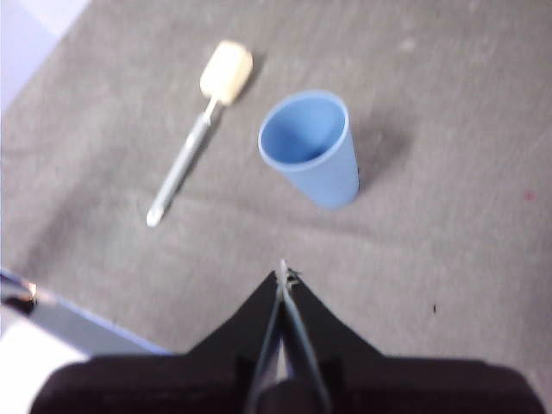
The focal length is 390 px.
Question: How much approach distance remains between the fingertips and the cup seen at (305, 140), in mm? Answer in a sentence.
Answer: Projected onto the approach axis, the distance from the fingertips to the cup seen at (305, 140) comes to 282 millimetres.

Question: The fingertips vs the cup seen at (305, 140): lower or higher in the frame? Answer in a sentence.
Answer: In the frame, the fingertips appear lower than the cup seen at (305, 140).

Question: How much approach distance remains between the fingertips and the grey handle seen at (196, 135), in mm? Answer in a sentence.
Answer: Projected onto the approach axis, the distance from the fingertips to the grey handle seen at (196, 135) comes to 415 millimetres.

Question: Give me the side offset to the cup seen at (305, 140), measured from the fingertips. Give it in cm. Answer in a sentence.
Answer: Measured left/right from the fingertips, the cup seen at (305, 140) sits 2.4 centimetres to the right.

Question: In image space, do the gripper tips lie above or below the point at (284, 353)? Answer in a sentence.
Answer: In the image, the gripper tips are above the point at (284, 353).

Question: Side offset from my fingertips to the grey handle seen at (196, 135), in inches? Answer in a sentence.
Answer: The arm's lateral step to align the jaws with the grey handle seen at (196, 135) is 4.6 inches to the left.

